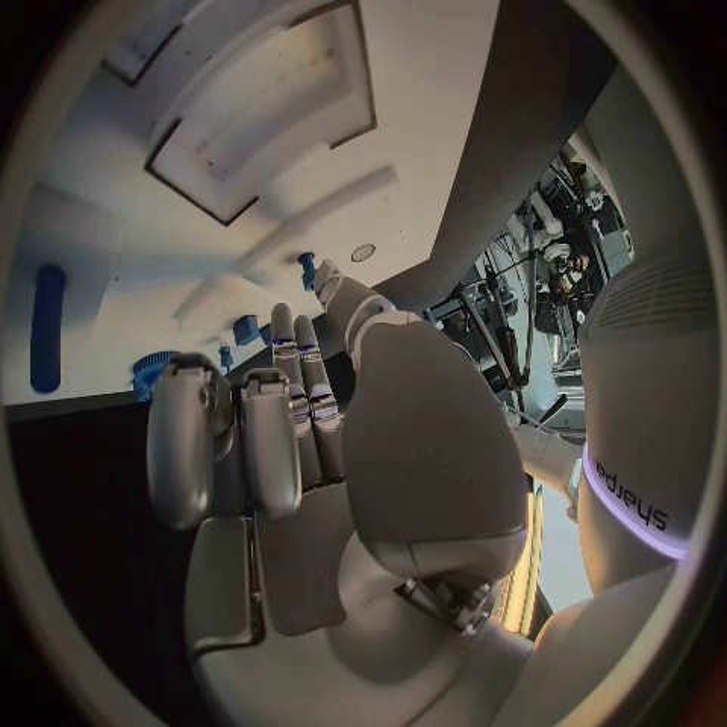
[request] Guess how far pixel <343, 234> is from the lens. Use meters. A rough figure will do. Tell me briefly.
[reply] 0.13 m.
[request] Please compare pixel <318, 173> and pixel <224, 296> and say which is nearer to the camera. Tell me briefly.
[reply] Pixel <318, 173>, by the look of it.
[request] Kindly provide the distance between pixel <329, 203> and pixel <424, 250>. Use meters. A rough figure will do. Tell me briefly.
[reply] Just about 0.16 m.
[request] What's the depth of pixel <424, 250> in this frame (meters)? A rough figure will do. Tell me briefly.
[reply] 0.22 m.
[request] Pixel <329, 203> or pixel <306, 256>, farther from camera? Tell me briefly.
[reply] That would be pixel <306, 256>.
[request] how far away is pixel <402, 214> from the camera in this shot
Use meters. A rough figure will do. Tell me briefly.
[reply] I'd estimate 0.14 m.
